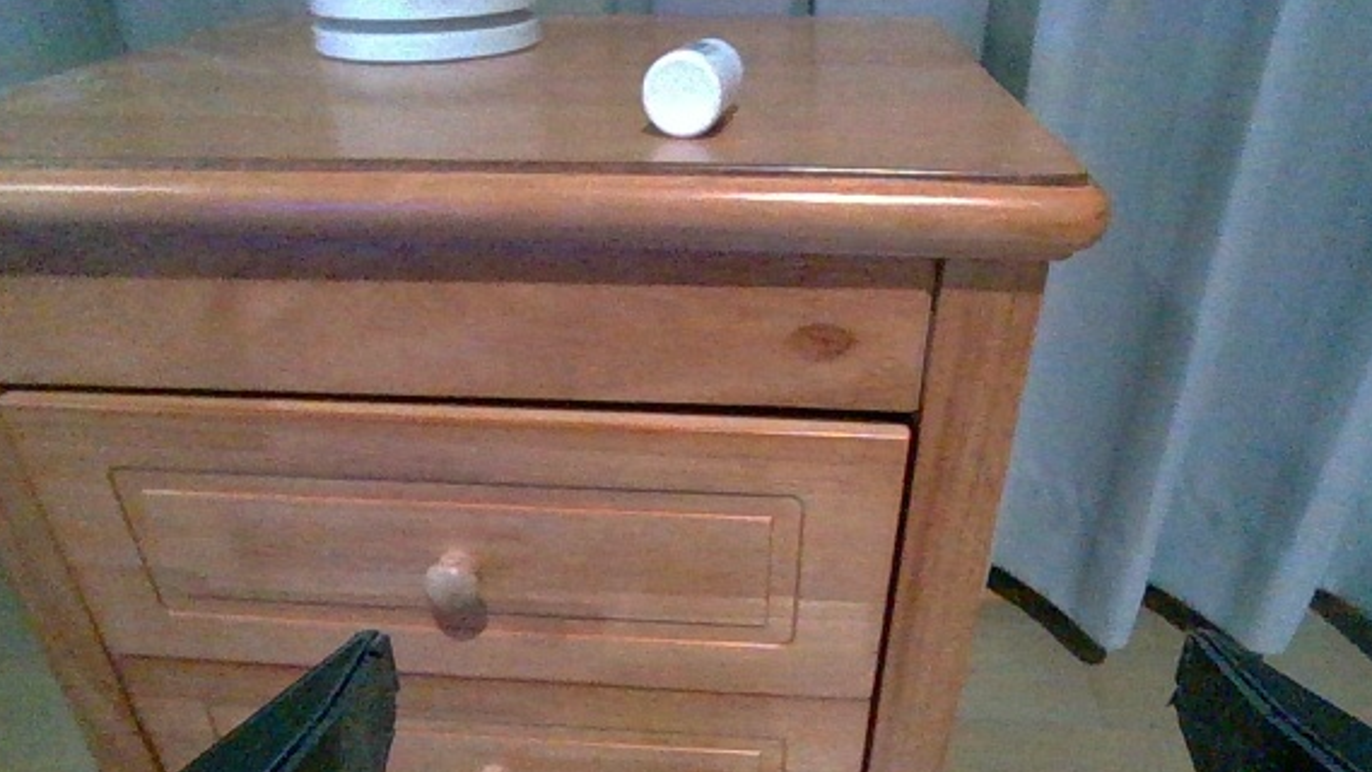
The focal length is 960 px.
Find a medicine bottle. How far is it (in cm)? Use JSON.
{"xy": [695, 85], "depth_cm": 35.4}
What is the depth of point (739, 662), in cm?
45.5
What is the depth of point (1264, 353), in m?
0.725
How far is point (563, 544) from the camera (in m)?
0.422
